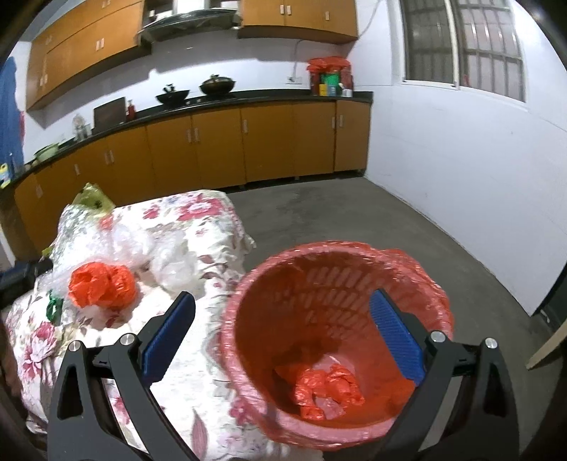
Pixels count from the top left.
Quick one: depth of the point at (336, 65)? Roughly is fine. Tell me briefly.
Around 5 feet.
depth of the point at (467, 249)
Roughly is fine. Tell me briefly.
Maybe 3 feet.
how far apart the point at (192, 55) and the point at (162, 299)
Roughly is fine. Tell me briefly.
That's roughly 7 feet.
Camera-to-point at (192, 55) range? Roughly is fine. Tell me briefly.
About 5 feet from the camera.
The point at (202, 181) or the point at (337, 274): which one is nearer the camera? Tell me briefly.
Looks like the point at (337, 274).
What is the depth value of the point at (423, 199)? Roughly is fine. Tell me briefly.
Somewhere near 5 feet.
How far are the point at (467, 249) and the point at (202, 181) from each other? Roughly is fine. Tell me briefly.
Just about 7 feet.
